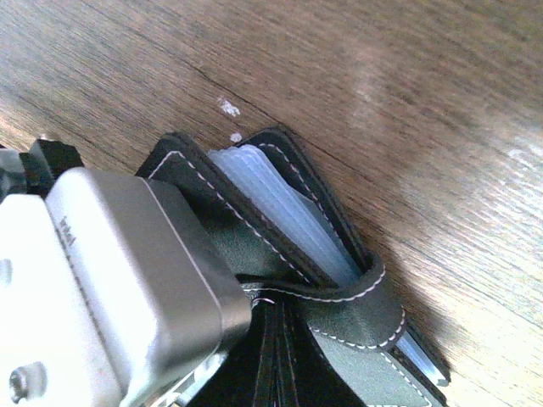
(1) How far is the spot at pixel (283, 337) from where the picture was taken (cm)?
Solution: 7.3
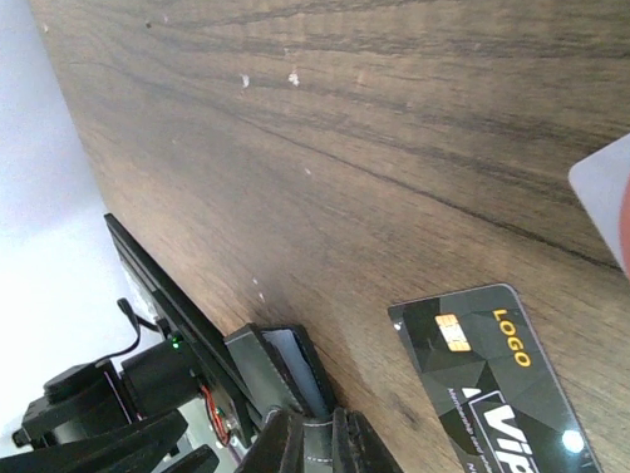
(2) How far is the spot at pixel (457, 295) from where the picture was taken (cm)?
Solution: 12.7
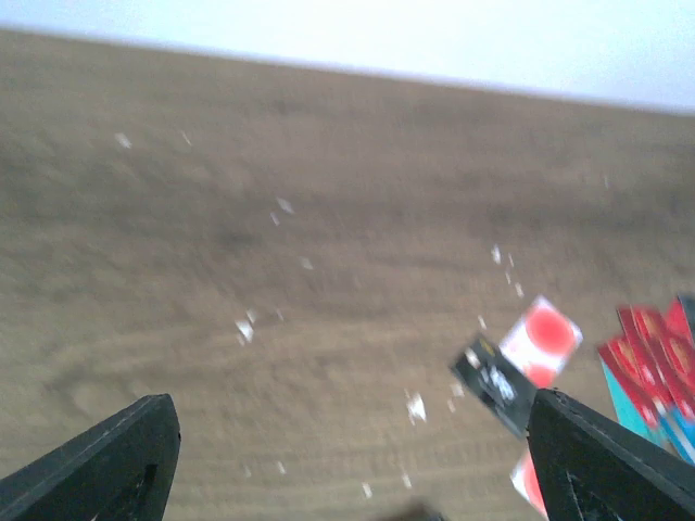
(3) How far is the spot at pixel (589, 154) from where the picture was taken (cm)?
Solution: 58.4
